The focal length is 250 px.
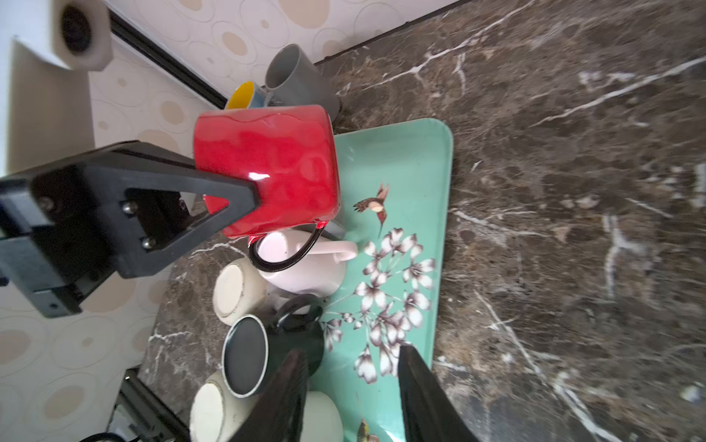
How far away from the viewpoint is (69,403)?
53.5cm

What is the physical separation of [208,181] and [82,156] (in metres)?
0.06

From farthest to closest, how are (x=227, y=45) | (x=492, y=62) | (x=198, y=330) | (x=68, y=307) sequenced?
(x=227, y=45), (x=198, y=330), (x=492, y=62), (x=68, y=307)

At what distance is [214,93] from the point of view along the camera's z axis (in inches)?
29.64

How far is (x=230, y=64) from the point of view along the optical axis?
2.135ft

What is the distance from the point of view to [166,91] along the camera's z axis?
67.5cm

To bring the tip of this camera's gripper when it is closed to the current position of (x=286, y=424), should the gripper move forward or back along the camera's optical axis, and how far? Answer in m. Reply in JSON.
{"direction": "back", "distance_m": 0.025}

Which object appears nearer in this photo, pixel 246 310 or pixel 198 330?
pixel 246 310

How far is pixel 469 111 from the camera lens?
0.33m

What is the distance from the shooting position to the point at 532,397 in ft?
0.72

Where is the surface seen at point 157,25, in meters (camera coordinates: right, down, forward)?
(-0.461, -0.427, 0.584)

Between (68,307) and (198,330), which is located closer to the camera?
(68,307)

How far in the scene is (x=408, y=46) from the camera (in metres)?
0.42

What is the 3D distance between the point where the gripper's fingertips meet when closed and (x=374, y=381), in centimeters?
23.5

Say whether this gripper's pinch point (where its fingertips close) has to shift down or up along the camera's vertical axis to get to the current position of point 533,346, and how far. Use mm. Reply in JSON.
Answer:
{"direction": "down", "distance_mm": 60}

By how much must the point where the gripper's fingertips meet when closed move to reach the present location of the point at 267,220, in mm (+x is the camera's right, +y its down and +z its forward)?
(-58, -50, 72)

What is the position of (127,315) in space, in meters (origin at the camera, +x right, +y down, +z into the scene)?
(-0.554, 0.221, 0.609)

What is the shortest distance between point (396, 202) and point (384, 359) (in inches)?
7.27

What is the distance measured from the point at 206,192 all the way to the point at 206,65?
713 mm

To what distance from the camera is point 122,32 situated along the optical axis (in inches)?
22.78

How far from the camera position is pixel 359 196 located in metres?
0.38

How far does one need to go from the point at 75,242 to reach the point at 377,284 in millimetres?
272

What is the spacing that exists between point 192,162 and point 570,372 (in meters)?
0.34

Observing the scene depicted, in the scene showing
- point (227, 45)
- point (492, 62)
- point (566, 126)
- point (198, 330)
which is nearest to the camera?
point (566, 126)

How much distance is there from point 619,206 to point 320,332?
0.35 m

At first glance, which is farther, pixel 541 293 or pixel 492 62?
pixel 492 62

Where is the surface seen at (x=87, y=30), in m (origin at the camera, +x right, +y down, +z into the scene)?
(-0.135, -0.090, 0.126)
